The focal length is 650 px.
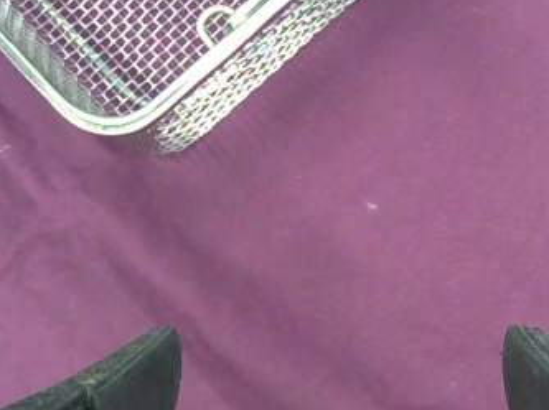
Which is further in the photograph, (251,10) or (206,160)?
(206,160)

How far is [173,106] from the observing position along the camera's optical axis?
250 millimetres

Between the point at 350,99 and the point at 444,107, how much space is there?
4.4 centimetres

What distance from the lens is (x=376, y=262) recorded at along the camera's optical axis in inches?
11.60

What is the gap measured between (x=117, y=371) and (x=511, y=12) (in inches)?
10.40

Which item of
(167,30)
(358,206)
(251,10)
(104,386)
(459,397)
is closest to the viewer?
(104,386)

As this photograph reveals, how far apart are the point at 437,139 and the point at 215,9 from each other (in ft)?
0.377

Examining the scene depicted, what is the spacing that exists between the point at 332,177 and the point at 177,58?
0.307ft

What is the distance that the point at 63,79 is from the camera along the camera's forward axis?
0.946 feet

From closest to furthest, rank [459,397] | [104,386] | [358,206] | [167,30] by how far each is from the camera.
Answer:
[104,386] < [459,397] < [358,206] < [167,30]

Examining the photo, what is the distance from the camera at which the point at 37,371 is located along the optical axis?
0.311 meters

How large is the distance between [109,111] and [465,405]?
0.702 feet

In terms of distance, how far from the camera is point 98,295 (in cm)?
31.2

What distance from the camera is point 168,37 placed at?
1.064ft

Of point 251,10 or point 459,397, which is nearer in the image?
point 251,10

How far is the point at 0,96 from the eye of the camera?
1.097 ft

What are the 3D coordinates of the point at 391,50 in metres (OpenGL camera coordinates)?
(0.056, 0.074, -0.311)

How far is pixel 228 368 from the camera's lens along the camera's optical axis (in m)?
0.296

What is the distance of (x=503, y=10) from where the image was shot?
30.5cm

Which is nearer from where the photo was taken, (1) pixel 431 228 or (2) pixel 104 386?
(2) pixel 104 386

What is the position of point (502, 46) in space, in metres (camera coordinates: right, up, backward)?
(0.108, 0.075, -0.302)

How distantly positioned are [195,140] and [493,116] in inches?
5.53

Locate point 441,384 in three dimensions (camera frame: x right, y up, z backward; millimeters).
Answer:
(74, -81, -280)
